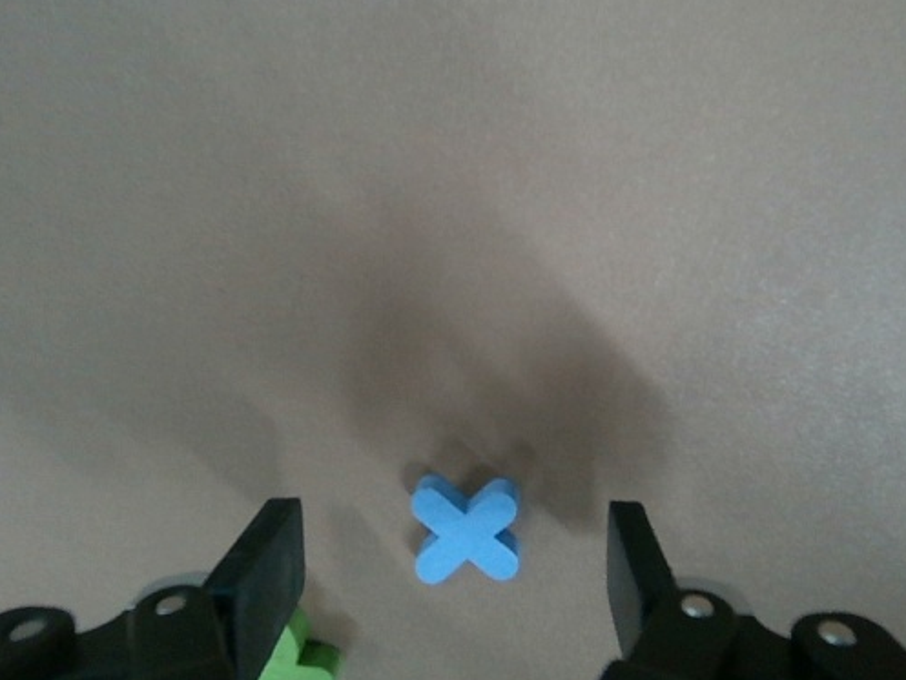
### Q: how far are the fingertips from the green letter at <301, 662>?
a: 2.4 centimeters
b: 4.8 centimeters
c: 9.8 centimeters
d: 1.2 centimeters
b: 4.8 centimeters

